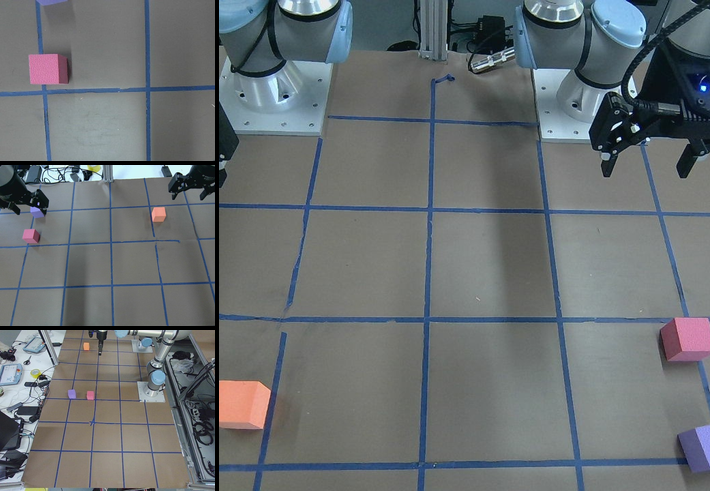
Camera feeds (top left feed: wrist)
### Let's figure out how wide the pinkish-red block near (x=48, y=69) is. No need to be exact. Spell it out.
eight centimetres

